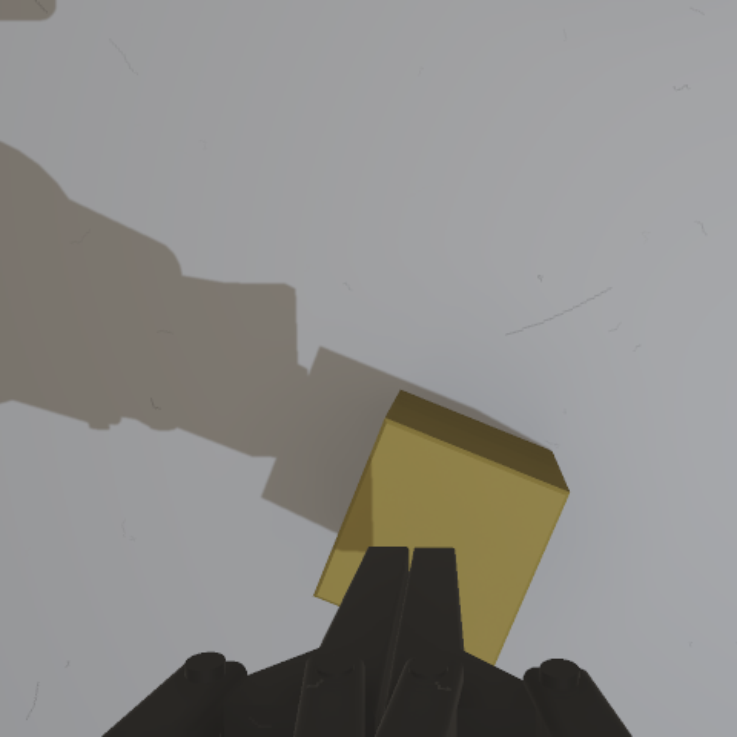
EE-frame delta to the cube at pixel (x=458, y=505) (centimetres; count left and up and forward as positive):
[-0.7, +0.7, +3.6]
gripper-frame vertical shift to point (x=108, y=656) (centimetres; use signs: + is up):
-4.9
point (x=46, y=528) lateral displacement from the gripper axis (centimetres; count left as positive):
+10.2
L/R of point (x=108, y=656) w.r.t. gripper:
left
